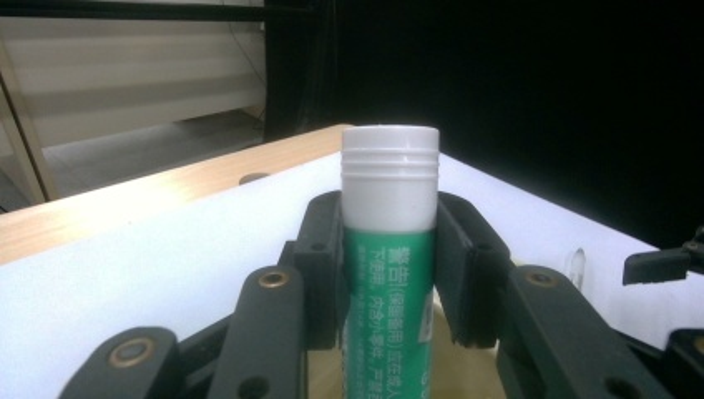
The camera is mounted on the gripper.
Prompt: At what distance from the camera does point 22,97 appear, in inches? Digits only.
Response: 42.3

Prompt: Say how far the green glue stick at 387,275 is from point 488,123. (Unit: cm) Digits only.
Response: 84.6

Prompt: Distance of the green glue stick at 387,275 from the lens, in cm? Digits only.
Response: 8.1

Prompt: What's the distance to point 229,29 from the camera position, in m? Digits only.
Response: 1.509

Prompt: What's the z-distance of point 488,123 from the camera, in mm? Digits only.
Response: 842

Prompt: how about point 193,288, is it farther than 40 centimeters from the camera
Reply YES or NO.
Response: NO.

